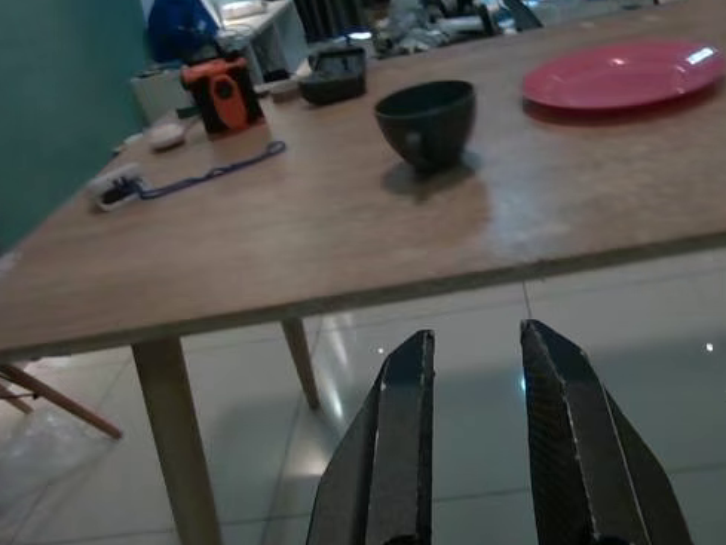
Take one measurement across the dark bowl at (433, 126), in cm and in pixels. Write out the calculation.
Real span: about 8.6 cm
Opposite edges: (380, 126), (472, 126)
Span in pixels = 472 - 380 = 92 px
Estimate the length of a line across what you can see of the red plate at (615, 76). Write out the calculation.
Real span: about 21.9 cm
Opposite edges: (522, 90), (725, 61)
Span in pixels = sqrt((725 - 522)^2 + (90 - 61)^2) = 205 px
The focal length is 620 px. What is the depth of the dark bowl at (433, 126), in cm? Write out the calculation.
Depth = focal length * real span / span in pixels = 620 * 8.6 / 92 = 58.0 cm
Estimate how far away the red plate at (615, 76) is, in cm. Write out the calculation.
Depth = focal length * real span / span in pixels = 620 * 21.9 / 205 = 66.2 cm
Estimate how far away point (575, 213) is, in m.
0.475
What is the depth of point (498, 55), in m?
0.916
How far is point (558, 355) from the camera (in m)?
0.090
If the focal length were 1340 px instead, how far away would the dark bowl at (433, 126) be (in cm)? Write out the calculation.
Depth = focal length * real span / span in pixels = 1340 * 8.6 / 92 = 125.3 cm
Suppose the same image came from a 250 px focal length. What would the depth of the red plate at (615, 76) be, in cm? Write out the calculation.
Depth = focal length * real span / span in pixels = 250 * 21.9 / 205 = 26.7 cm
